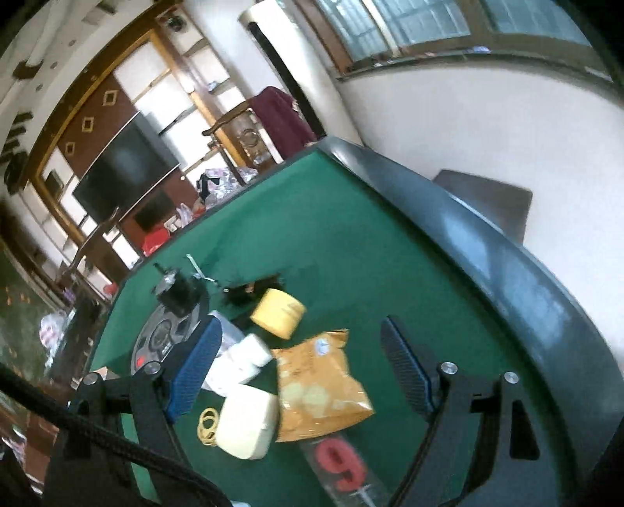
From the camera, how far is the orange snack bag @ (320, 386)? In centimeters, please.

13.8 centimeters.

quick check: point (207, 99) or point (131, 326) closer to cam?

Point (131, 326).

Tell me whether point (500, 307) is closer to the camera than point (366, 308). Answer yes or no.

Yes.

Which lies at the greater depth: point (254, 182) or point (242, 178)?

Point (242, 178).

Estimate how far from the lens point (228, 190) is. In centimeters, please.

175.1 centimeters.

